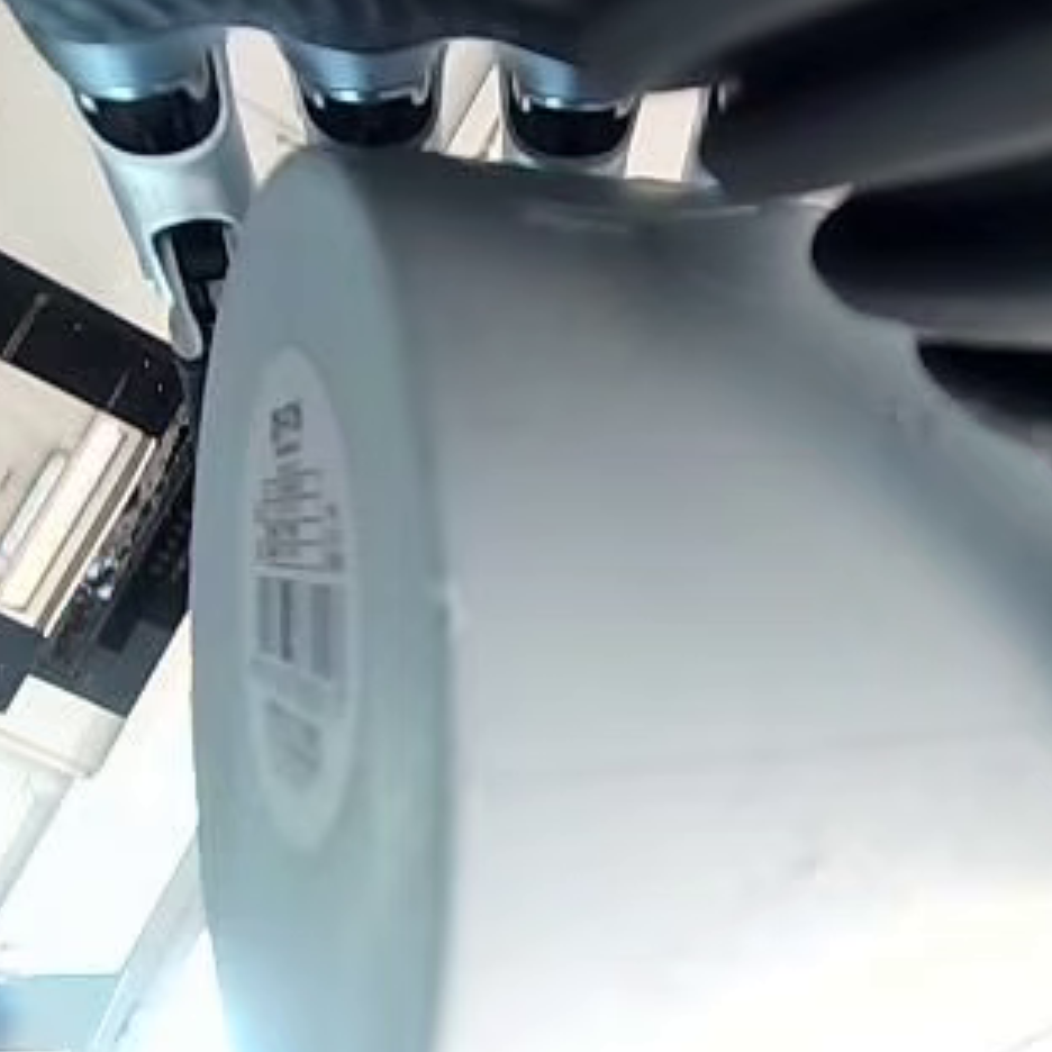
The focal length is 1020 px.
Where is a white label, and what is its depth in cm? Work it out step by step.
Location: (305, 649)
Edge pixels: (292, 352), (309, 847)
Size in the image = sqrt((309 - 292)^2 + (847 - 352)^2) = 495 px
Physical size: about 4.2 cm
Depth = focal length * physical size / size in the image = 1020 * 4.2 / 495 = 8.7 cm
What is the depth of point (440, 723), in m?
0.065
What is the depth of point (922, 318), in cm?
6.6
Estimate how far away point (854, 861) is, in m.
0.071
